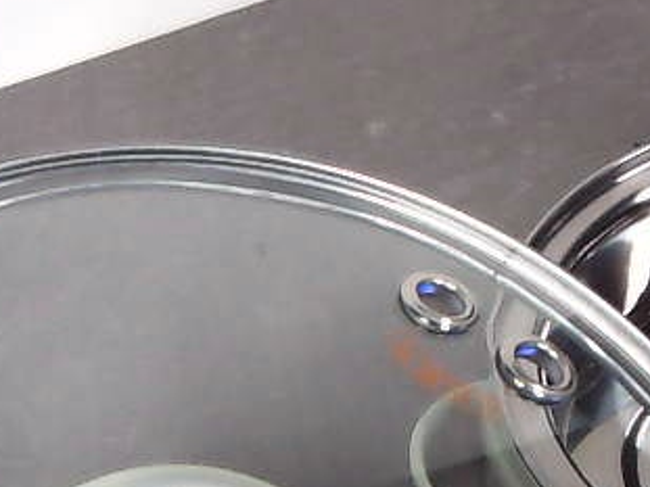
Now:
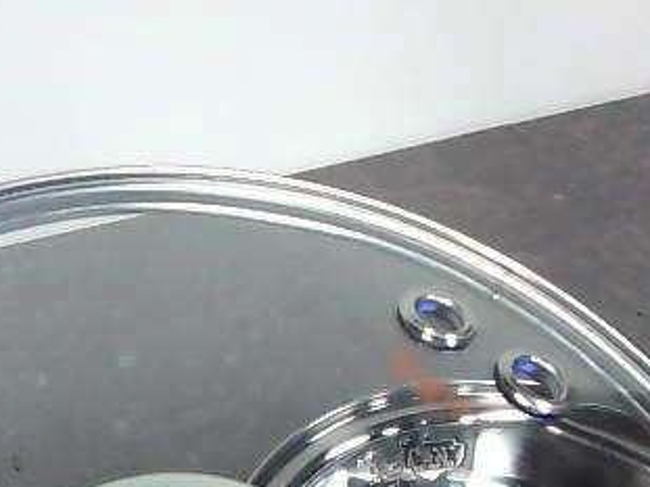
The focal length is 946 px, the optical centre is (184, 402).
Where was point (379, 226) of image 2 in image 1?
moved
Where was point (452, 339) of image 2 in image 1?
moved
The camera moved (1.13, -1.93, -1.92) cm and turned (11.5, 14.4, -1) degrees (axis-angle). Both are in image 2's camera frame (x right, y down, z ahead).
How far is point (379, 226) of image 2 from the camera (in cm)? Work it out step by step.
Match in image 1: it moved, so can't triangulate
Estimated depth ≈ 19.6 cm
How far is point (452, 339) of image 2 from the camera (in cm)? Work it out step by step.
Match in image 1: it moved, so can't triangulate
Estimated depth ≈ 21.1 cm
